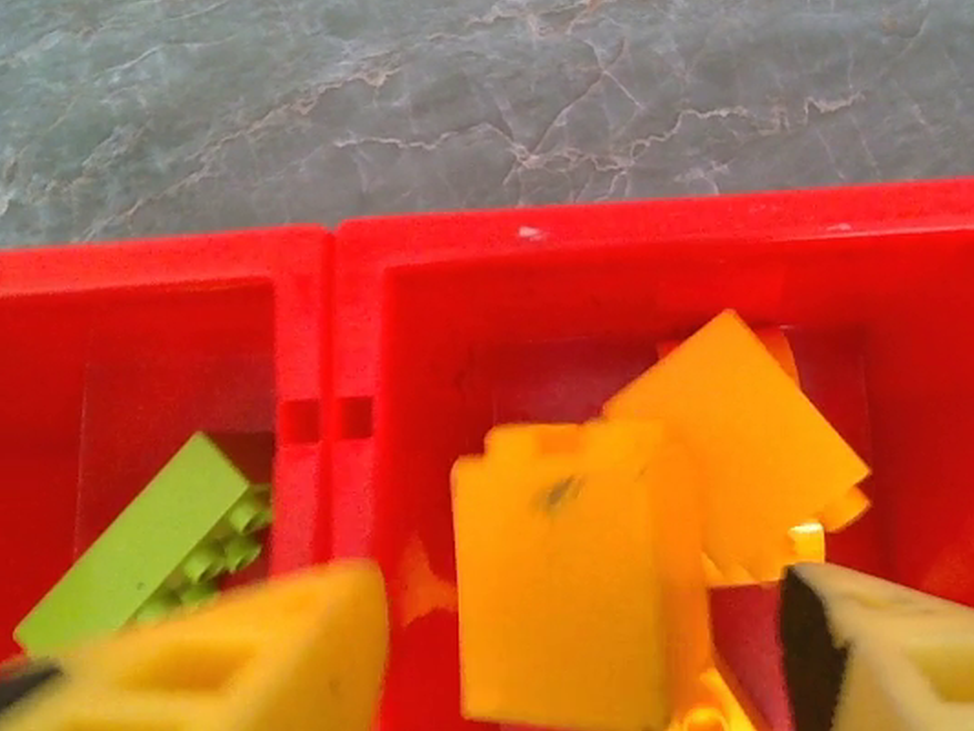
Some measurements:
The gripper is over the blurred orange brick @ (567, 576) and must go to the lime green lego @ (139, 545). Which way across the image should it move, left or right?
left
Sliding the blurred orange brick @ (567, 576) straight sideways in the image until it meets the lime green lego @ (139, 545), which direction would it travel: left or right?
left
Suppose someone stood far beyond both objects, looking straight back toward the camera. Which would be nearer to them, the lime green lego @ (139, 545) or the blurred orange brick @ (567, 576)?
the lime green lego
